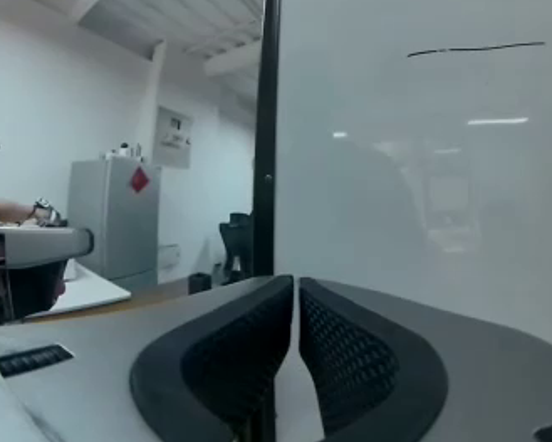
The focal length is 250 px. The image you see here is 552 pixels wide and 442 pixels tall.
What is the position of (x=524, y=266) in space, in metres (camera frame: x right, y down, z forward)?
(0.183, 0.047, 0.147)

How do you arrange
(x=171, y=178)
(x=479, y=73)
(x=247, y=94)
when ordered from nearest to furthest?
1. (x=479, y=73)
2. (x=171, y=178)
3. (x=247, y=94)

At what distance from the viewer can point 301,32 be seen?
21.3 cm

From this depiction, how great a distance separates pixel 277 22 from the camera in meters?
0.22

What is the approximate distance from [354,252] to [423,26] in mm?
212

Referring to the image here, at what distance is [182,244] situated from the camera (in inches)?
117.68

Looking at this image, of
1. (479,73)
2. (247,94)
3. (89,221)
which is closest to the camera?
(479,73)

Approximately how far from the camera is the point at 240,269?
9.569 feet

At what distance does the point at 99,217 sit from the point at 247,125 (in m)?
2.66

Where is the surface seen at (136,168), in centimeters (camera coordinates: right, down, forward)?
(-116.6, -38.1, 197.7)

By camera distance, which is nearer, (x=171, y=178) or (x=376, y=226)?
(x=376, y=226)

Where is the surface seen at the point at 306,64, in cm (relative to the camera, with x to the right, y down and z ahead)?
(2.8, -15.0, 21.3)

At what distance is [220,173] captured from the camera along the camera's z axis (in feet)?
11.25

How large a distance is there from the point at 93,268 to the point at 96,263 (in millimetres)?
70

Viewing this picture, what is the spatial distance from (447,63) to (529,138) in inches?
3.65

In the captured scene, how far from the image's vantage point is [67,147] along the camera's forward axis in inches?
78.22

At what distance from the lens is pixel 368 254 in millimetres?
202

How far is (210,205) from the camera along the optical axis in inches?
130.81

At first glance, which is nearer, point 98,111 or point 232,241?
point 98,111

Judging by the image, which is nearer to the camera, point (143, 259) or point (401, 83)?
point (401, 83)

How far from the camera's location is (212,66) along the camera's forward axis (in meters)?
2.88

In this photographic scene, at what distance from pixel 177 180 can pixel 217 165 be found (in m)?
0.67

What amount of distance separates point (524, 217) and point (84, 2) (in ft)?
9.87
